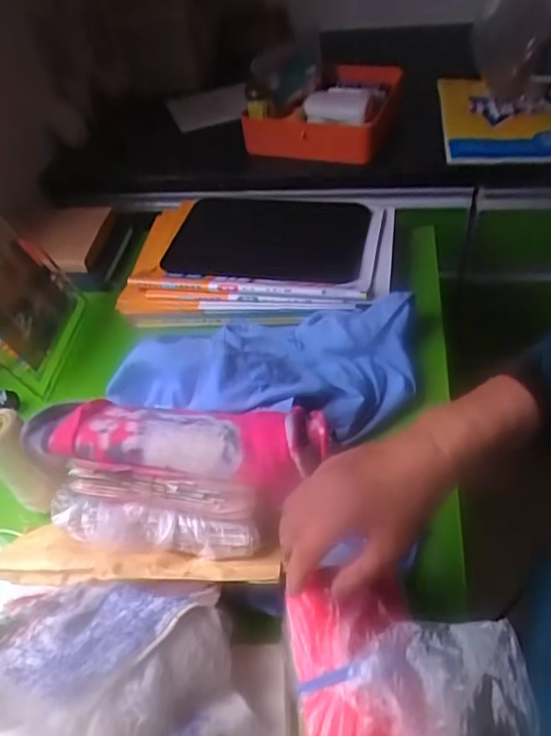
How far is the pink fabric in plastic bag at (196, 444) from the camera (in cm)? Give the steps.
Endpoints: (24, 437), (331, 448)
Physical size ~ 27.6 cm
Size in the image = sqrt((331 - 24)**2 + (448 - 437)**2) = 307 px
Focal length ~ 590 px
Depth = focal length * physical size / size in the image = 590 * 27.6 / 307 = 53.0 cm
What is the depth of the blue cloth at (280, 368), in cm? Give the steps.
Endpoints: (106, 397), (415, 341)
Physical size ~ 35.4 cm
Size in the image = sqrt((415 - 106)**2 + (397 - 341)**2) = 314 px
Depth = focal length * physical size / size in the image = 590 * 35.4 / 314 = 66.5 cm
